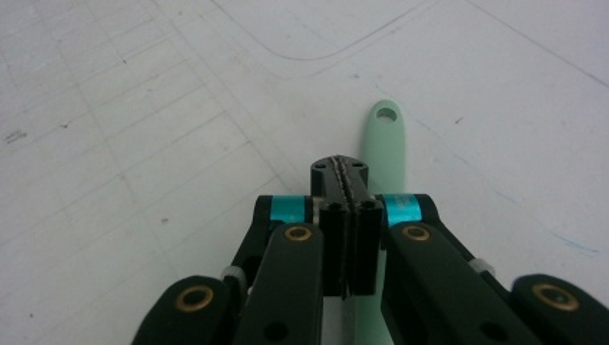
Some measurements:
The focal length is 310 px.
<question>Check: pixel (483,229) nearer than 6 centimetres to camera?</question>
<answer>No.</answer>
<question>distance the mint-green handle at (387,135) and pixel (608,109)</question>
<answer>8.8 centimetres.</answer>
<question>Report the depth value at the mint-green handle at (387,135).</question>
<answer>11.8 centimetres.</answer>
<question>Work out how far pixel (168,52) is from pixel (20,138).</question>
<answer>7.1 centimetres.</answer>
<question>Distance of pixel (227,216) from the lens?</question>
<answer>10.8 centimetres.</answer>
